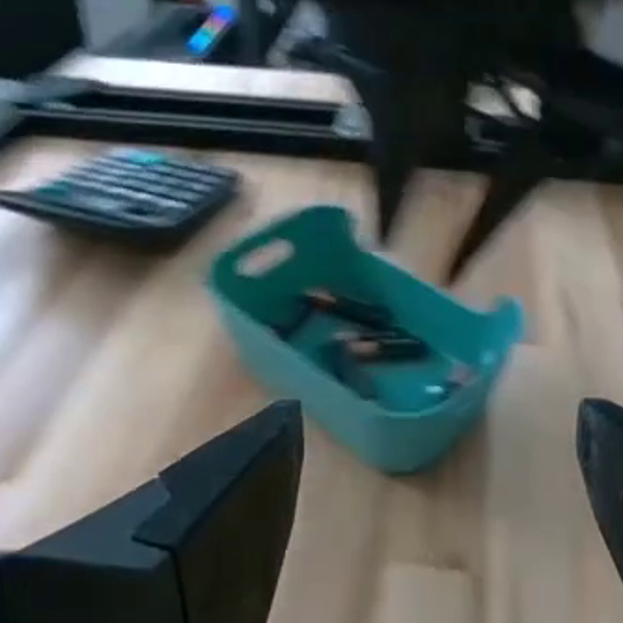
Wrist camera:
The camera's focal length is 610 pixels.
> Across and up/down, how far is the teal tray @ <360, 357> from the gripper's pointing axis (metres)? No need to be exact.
left: 0.03 metres, then down: 0.08 metres
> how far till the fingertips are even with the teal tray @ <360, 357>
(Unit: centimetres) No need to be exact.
roughly 22 centimetres
